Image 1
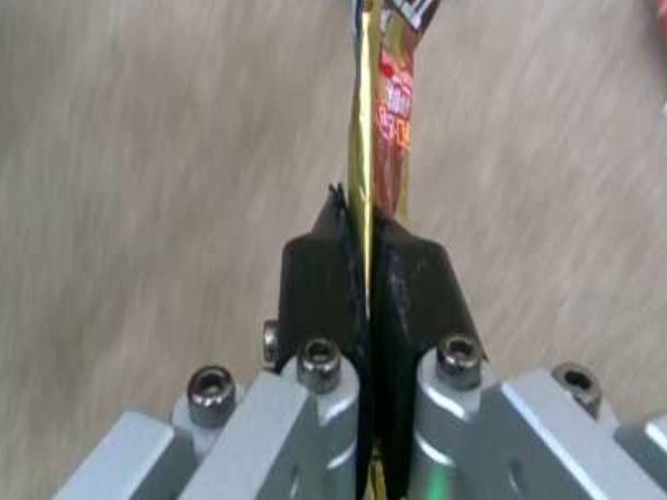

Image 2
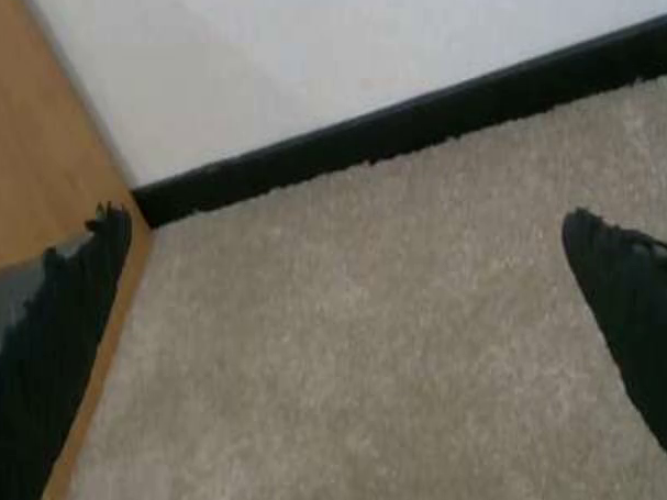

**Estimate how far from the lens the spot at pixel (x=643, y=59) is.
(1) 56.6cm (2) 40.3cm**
1

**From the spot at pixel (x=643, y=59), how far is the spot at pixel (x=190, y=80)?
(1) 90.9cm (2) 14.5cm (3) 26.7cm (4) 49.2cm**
4

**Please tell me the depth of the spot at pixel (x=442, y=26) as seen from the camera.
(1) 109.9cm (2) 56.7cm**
2

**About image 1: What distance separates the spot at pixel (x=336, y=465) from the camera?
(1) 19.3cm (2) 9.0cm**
2

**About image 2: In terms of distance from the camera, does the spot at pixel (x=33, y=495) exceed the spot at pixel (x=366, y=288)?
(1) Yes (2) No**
2

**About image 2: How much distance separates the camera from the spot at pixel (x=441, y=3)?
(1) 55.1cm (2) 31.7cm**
1

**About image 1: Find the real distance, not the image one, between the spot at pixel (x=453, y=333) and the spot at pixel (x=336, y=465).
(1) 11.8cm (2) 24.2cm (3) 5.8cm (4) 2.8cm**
4

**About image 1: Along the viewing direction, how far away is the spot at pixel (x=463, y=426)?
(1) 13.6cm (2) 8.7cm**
2

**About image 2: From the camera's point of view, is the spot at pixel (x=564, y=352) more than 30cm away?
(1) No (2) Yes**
2

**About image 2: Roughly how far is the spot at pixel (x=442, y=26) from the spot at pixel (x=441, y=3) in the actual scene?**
2.1cm.

